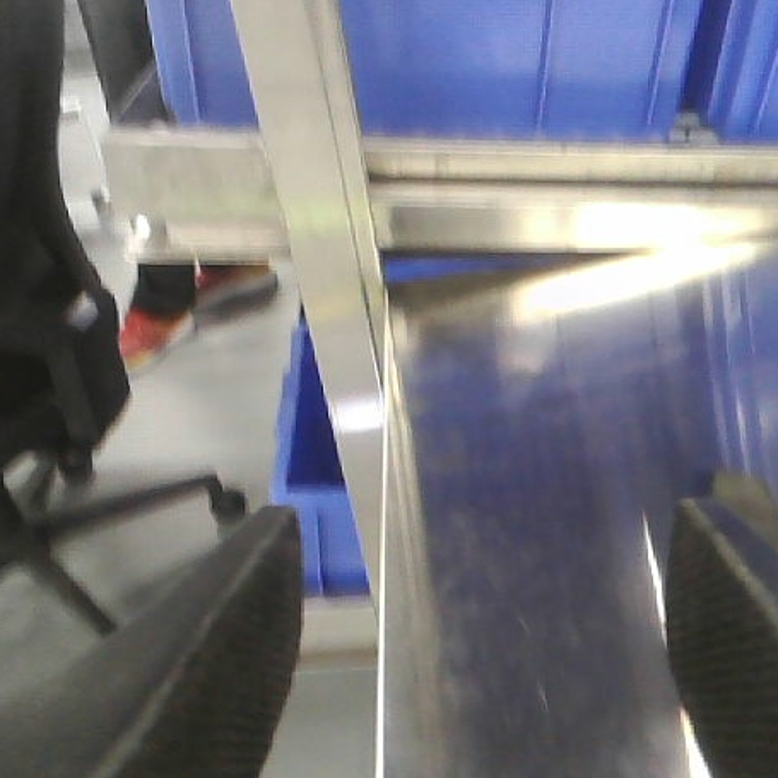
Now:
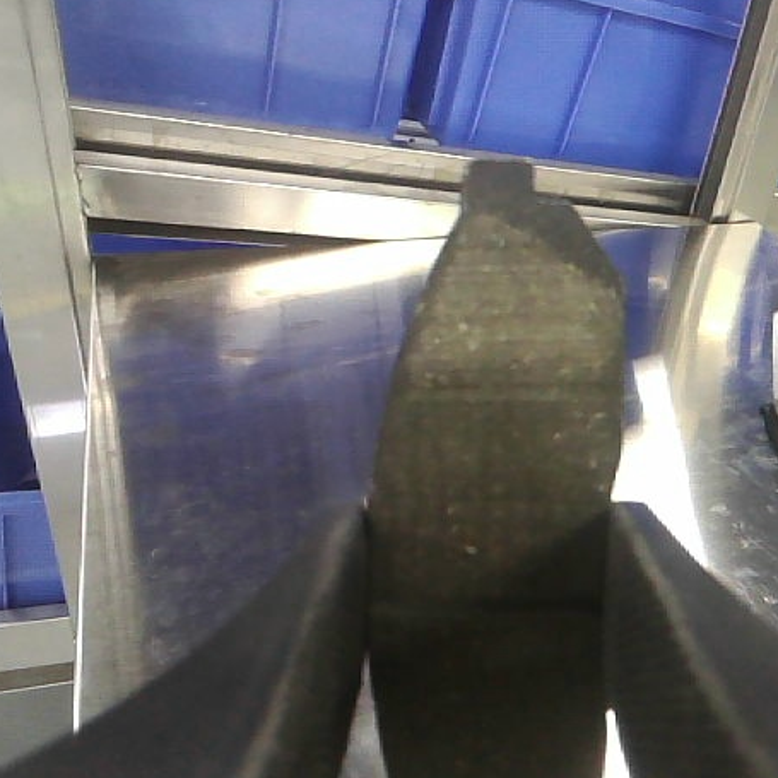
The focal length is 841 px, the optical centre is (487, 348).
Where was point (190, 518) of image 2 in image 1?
[479, 550]
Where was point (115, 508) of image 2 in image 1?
[411, 536]
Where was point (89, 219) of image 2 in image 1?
[382, 249]
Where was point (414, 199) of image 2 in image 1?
[691, 202]
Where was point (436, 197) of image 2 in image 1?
[716, 197]
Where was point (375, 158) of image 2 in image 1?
[650, 161]
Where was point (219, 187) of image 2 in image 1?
[496, 207]
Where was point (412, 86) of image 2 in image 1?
[689, 81]
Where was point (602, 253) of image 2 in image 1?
moved
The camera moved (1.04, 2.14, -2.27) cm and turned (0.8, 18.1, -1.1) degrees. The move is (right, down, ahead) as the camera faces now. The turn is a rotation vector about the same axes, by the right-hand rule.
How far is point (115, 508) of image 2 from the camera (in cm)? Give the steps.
Match in image 1: (411, 536)
Lens distortion: small
With the camera's turn undone = (411, 536) rotated by (-0.8, -18.1, 1.1) degrees = (120, 561)
Shift in y = 561 − 508 = 53 px
Pixels from centre = 561 − 348 = 213 px
Depth = (focal length × move down − pixels from centre × move ahead) / shift = (841 × 2.14 − 213 × (-2.27)) / 53 = (1799.74 − (-483.51)) / 53 = 2283.25 / 53 = 43.1 cm
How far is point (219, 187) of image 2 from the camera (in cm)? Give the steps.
Match in image 1: (496, 207)
Lens distortion: small
With the camera's turn undone = (496, 207) rotated by (-0.8, -18.1, 1.1) degrees = (225, 210)
Shift in y = 210 − 187 = 23 px
Pixels from centre = 210 − 348 = -138 px
Depth = (focal length × move down − pixels from centre × move ahead) / shift = (841 × 2.14 − (-138) × (-2.27)) / 23 = (1799.74 − 313.26) / 23 = 1486.48 / 23 = 64.6 cm
